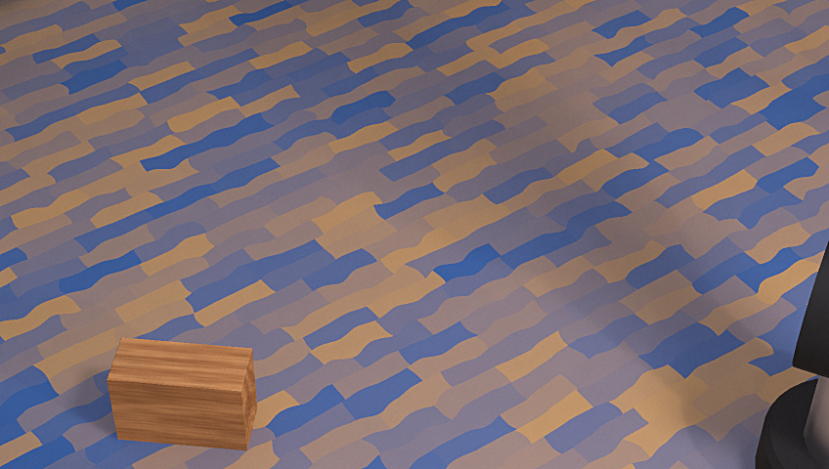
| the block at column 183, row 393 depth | 89.6 centimetres. |
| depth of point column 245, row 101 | 119.3 centimetres. |
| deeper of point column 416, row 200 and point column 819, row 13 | Point column 819, row 13. |
